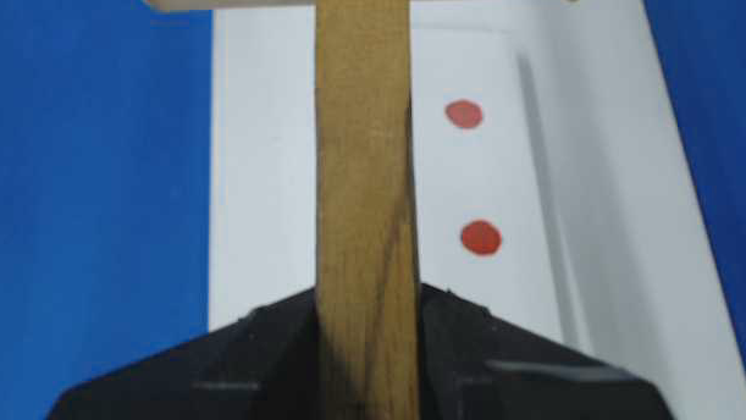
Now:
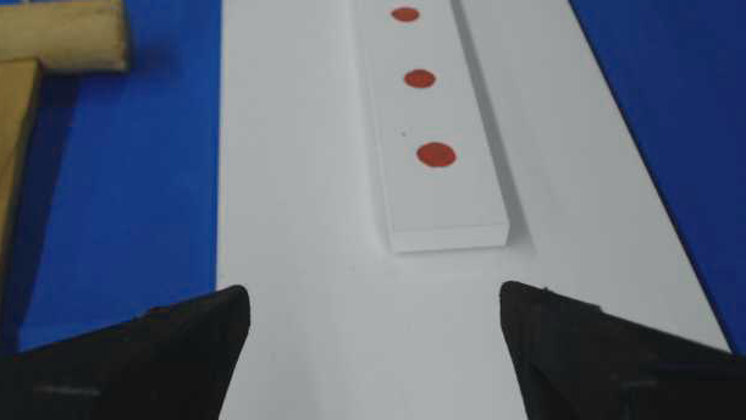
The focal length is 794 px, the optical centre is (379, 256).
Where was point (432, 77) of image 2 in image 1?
[496, 239]
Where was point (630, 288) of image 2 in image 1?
out of view
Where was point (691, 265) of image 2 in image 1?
out of view
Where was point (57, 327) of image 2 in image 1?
out of view
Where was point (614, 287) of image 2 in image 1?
out of view
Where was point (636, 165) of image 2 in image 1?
[739, 383]
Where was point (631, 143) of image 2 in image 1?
[733, 345]
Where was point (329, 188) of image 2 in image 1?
hidden
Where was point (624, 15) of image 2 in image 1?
[728, 119]
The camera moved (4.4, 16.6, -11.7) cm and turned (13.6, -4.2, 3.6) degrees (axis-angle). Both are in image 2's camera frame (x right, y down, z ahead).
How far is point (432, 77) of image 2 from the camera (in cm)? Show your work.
In image 1: (496, 239)
Lens distortion: small
Without the rotation = (496, 239) rotated by (-13.6, 4.2, -3.6) degrees = (565, 422)
Parallax in y = 422 - 77 = 345 px
Pixels from centre = 422 - 256 = 166 px
Depth = (focal length · move down - pixels from centre · move ahead) / parallax = (794 · 16.6 - 166 · (-11.7)) / 345 = (13180.4 - (-1942.2)) / 345 = 15122.6 / 345 = 43.8 cm
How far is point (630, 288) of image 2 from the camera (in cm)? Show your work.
In image 1: out of view, so can't triangulate
Estimated depth ≈ 36.6 cm
